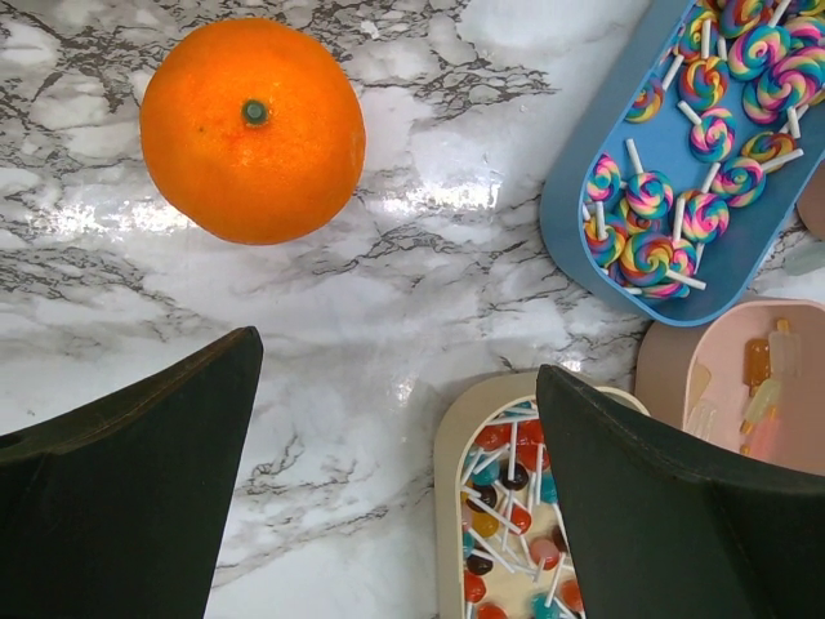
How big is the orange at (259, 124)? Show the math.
Actual size ~ 7.1 cm
Edge pixels: (190, 217), (320, 43)
Size in pixels = sqrt((320 - 190)**2 + (217 - 43)**2) = 217 px
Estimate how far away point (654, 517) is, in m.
0.077
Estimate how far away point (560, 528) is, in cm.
27.2
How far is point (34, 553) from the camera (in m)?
0.065
